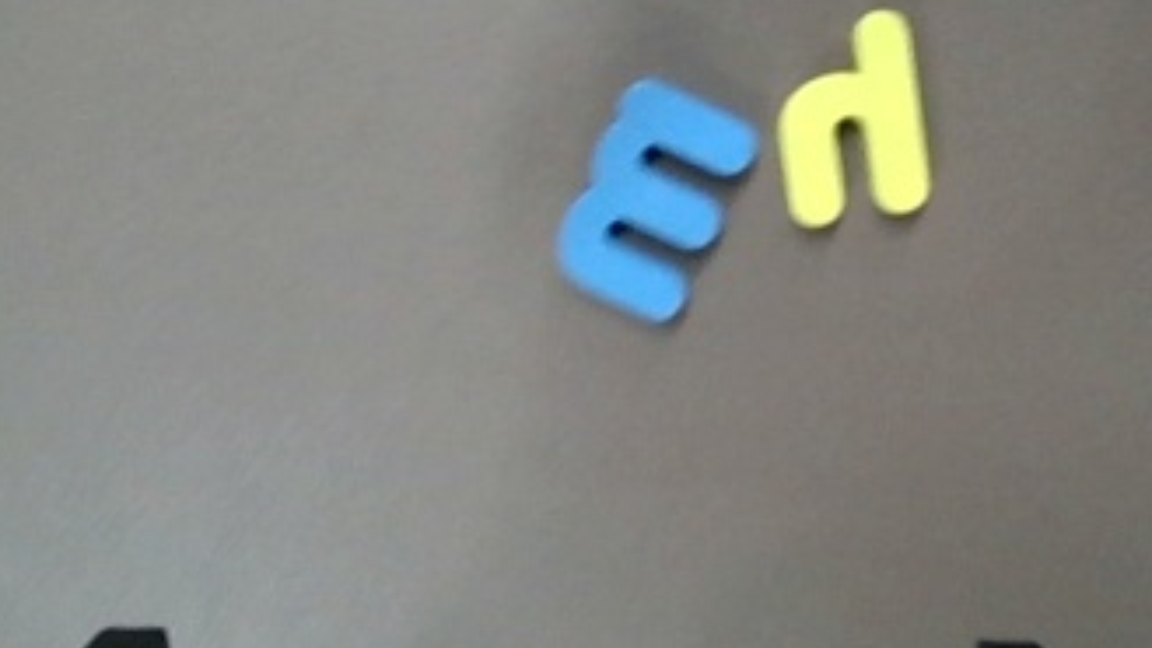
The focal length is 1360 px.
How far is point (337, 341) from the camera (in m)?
0.237
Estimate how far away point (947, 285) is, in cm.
23.3
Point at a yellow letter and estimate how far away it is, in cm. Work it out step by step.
Position in the image: (877, 99)
Edge pixels: (779, 128), (918, 109)
Size in pixels = √((918 - 779)² + (128 - 109)²) = 140 px
True size ≈ 2.3 cm
Depth = focal length × true size / size in pixels = 1360 × 2.3 / 140 = 22.3 cm
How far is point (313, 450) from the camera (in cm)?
23.8
